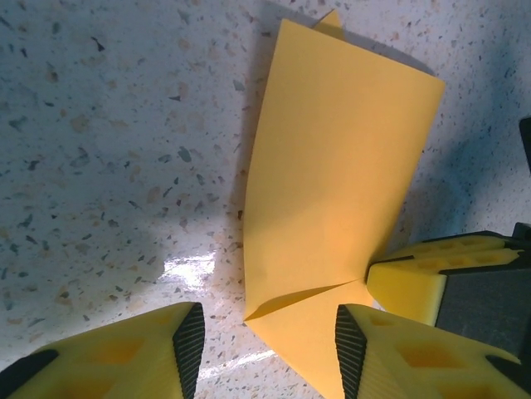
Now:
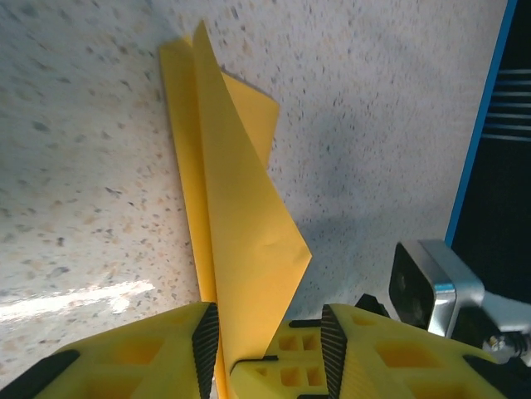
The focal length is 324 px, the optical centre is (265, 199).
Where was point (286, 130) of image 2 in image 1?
[454, 105]
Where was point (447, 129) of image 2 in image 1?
out of view
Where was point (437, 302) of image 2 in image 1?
out of view
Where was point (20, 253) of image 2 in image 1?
[206, 226]
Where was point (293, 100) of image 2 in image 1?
[467, 68]
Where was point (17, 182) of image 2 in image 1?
[213, 149]
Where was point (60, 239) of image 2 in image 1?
[240, 214]
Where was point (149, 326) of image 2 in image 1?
on the gripper
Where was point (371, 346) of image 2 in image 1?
on the gripper
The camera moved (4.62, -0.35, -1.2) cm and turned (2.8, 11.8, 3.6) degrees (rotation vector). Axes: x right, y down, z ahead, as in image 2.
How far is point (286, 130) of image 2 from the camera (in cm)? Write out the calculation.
Same point in image 1: (454, 105)
Lens distortion: small
Corrected for the turn = (454, 105) rotated by (-2.8, -11.8, -3.6) degrees = (366, 121)
Parallax in x = 366 - 286 = 80 px
Pixels from centre = 366 - 265 = 101 px
Depth = (focal length · move right - pixels from centre · move ahead) / parallax = (324 · 4.62 - 101 · (-1.2)) / 80 = (1496.88 - (-121.2)) / 80 = 1618.08 / 80 = 20.2 cm
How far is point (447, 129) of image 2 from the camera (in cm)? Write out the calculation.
Same point in image 1: out of view, so can't triangulate
Estimated depth ≈ 41.2 cm
